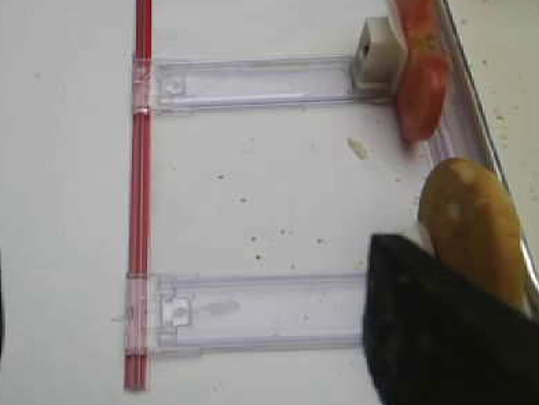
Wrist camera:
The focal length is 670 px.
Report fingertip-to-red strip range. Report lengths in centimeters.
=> 24.5
